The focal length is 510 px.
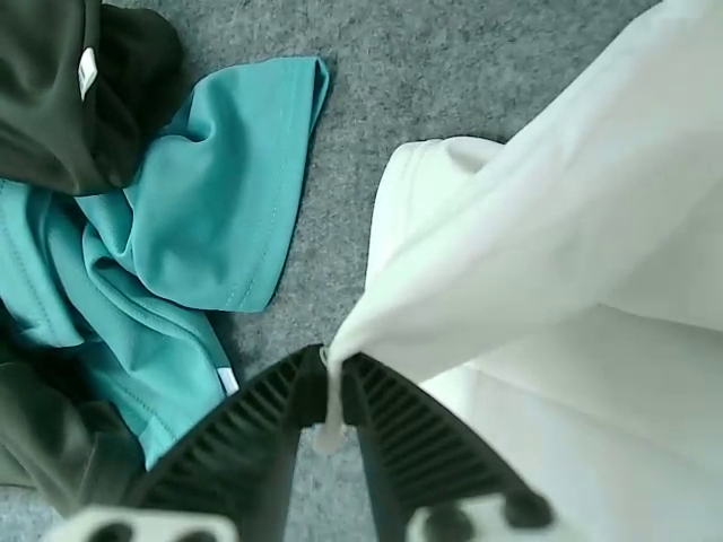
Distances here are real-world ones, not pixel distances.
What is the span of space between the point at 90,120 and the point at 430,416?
0.541 feet

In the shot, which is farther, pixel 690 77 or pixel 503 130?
pixel 503 130

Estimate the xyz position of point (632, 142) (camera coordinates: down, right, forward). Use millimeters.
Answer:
(-36, 75, 142)

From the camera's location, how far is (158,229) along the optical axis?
7.70 inches

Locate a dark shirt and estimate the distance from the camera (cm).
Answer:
(67,90), 18.5 cm

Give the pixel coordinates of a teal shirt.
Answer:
[193, 226]

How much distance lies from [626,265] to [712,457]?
59 mm

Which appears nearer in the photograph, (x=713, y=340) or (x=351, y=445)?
(x=713, y=340)

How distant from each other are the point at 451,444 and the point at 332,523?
0.123m

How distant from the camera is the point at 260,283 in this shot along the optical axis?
8.29 inches

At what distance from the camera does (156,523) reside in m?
0.071

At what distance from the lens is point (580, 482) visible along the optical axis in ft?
0.508

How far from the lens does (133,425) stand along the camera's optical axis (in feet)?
0.742

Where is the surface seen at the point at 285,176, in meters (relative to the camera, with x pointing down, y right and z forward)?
(-0.040, -0.031, 0.212)

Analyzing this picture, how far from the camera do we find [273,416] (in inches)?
4.00

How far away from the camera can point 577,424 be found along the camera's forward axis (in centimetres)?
15.7

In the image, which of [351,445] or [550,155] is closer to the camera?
[550,155]

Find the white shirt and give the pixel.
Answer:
(541,250)

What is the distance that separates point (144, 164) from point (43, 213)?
4.2 centimetres

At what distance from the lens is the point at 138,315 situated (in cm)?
20.3
